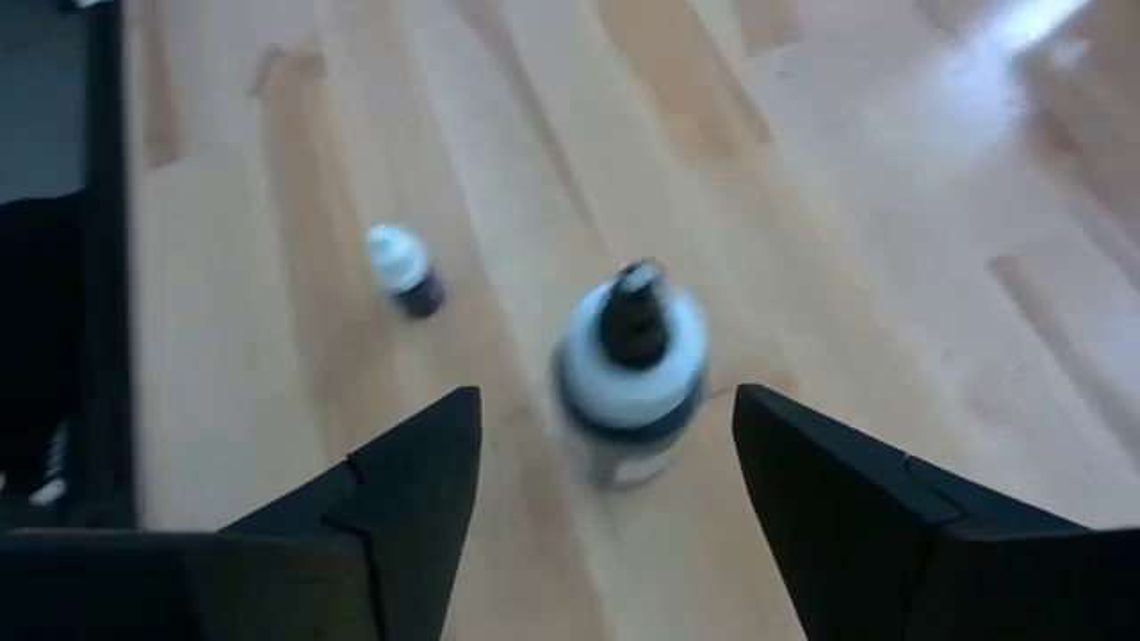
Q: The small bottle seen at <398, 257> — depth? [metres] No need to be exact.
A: It's 0.19 m away.
